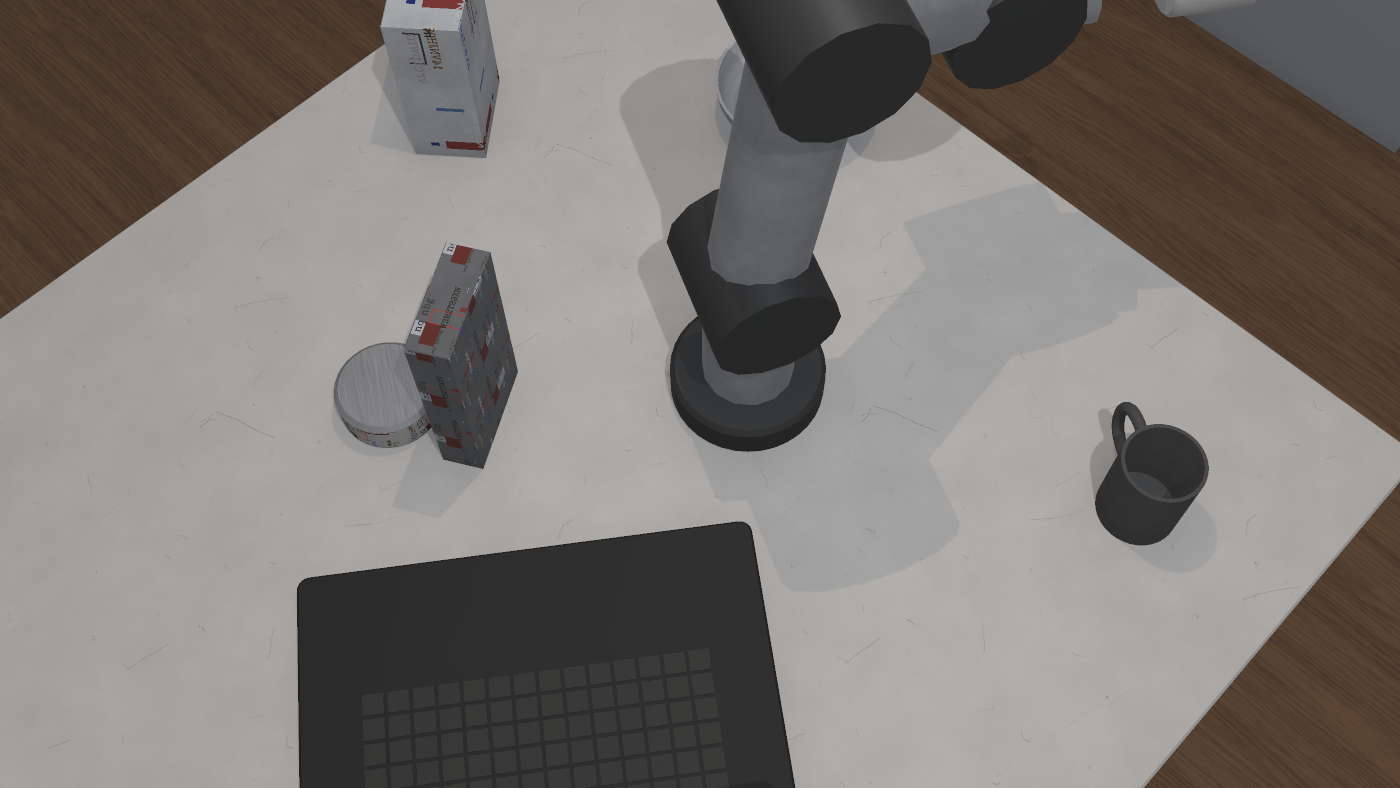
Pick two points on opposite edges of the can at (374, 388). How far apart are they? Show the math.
True size: about 8.7 cm
Edge pixels: (362, 349), (393, 447)
Apparent size = sqrt((393 - 362)^2 + (447 - 349)^2) = 103 px
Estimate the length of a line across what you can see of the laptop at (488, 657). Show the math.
True size: about 36.1 cm
Edge pixels: (298, 660), (772, 654)
Apparent size = sqrt((772 - 298)^2 + (660 - 654)^2) = 474 px
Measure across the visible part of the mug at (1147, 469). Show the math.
True size: about 9.8 cm
Edge pixels: (1113, 535), (1170, 426)
Apparent size = sqrt((1170 - 1113)^2 + (535 - 426)^2) = 123 px
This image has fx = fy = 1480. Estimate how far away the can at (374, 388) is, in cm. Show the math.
Distance = focal length * true size / apparent size = 1480 * 8.7 / 103 = 125.0 cm
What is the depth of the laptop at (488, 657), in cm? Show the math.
Distance = focal length * true size / apparent size = 1480 * 36.1 / 474 = 112.7 cm
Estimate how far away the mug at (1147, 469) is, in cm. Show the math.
Distance = focal length * true size / apparent size = 1480 * 9.8 / 123 = 117.9 cm
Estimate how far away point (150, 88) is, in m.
2.577
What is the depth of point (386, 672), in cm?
112.4
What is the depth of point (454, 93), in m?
1.284
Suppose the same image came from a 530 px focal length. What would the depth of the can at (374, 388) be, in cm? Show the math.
Distance = focal length * true size / apparent size = 530 * 8.7 / 103 = 44.8 cm
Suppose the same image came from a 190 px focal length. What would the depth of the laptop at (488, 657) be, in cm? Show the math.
Distance = focal length * true size / apparent size = 190 * 36.1 / 474 = 14.5 cm
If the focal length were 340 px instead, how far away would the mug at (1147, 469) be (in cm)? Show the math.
Distance = focal length * true size / apparent size = 340 * 9.8 / 123 = 27.1 cm
